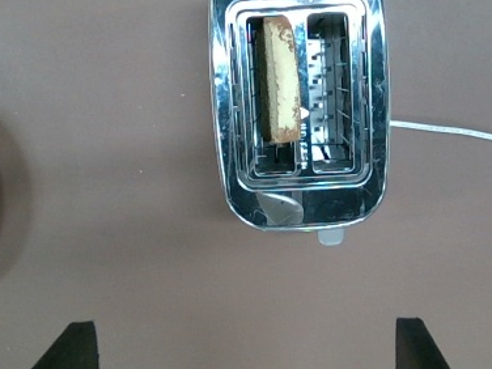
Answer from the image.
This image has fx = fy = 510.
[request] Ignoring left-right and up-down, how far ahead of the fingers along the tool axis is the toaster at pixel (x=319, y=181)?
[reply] 11.2 in.
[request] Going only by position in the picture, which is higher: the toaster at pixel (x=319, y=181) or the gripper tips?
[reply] The toaster at pixel (x=319, y=181).
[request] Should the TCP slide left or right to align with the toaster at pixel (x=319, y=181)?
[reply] Right.
